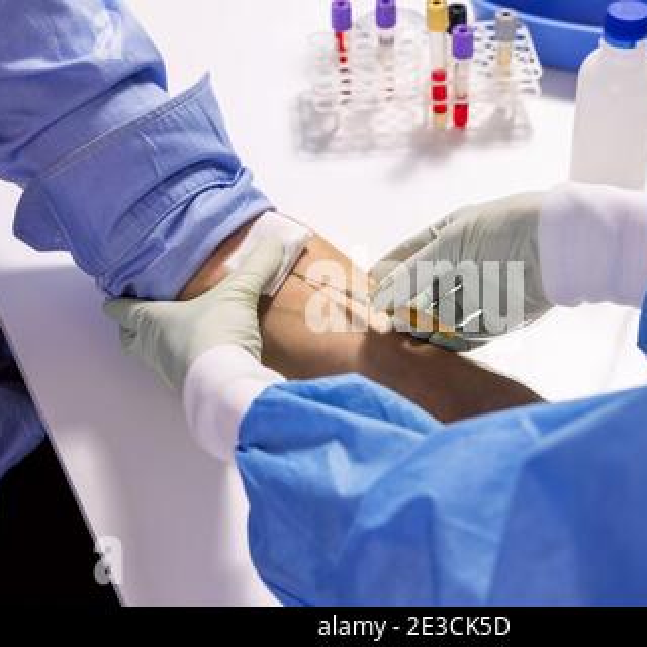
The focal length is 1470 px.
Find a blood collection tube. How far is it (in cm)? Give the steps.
Location: (461, 73)
Endpoints: (459, 128), (464, 25)
Size in pixels = sqrt((464 - 459)^2 + (128 - 25)^2) = 103 px
Real size ≈ 9.0 cm
Depth = focal length * real size / size in pixels = 1470 * 9.0 / 103 = 128.4 cm
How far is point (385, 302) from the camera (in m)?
1.095
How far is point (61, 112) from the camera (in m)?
1.104
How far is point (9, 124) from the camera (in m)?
1.112
